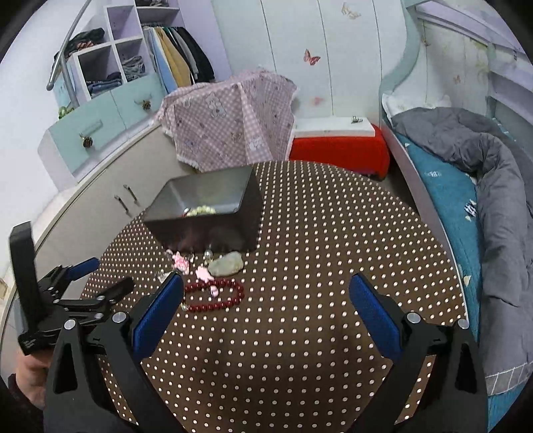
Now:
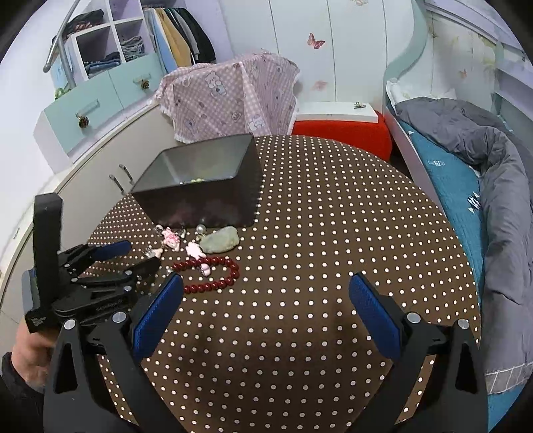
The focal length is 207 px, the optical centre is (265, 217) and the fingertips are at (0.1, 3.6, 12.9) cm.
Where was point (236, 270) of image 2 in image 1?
[242, 291]
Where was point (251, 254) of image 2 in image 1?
[254, 276]
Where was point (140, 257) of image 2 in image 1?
[151, 279]
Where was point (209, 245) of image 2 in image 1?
[217, 269]
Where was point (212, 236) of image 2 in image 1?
[218, 261]
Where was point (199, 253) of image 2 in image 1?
[208, 276]
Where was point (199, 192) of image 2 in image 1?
[205, 220]
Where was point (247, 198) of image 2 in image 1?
[249, 225]
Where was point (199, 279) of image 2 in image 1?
[208, 300]
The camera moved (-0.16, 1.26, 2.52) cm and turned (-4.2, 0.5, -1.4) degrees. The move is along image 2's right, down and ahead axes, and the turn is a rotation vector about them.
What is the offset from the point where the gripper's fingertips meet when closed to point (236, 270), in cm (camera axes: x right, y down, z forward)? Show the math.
In image 1: (242, 291)
Lens distortion: small
Without the rotation = (242, 291) rotated by (4.2, -0.5, 1.4) degrees = (239, 274)
Parallax in y = 274 − 270 = 4 px, too small to triangulate
Depth ≈ 19.0 cm
Right of the camera = (x − centre x) × depth ÷ focal length = (236 − 265) × 19.0 ÷ 207 = -2.7 cm
Down from the camera = (y − centre y) × depth ÷ focal length = (270 − 217) × 19.0 ÷ 207 = 4.9 cm
Offset = (right, down, depth) − fingertips = (-2.7, 4.9, 19.0) − (0.1, 3.6, 12.9) = (-2.8, 1.3, 6.1) cm
Between the fingers? no
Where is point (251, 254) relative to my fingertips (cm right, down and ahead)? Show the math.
In image 1: (254, 276)
Lens distortion: small
Without the rotation = (254, 276) rotated by (4.2, -0.5, 1.4) degrees = (251, 260)
Parallax in y = 260 − 254 = 6 px, too small to triangulate
Depth ≈ 20.1 cm
Right of the camera = (x − centre x) × depth ÷ focal length = (251 − 265) × 20.1 ÷ 207 = -1.4 cm
Down from the camera = (y − centre y) × depth ÷ focal length = (254 − 217) × 20.1 ÷ 207 = 3.6 cm
Offset = (right, down, depth) − fingertips = (-1.4, 3.6, 20.1) − (0.1, 3.6, 12.9) = (-1.5, 0.0, 7.2) cm
Between the fingers? no
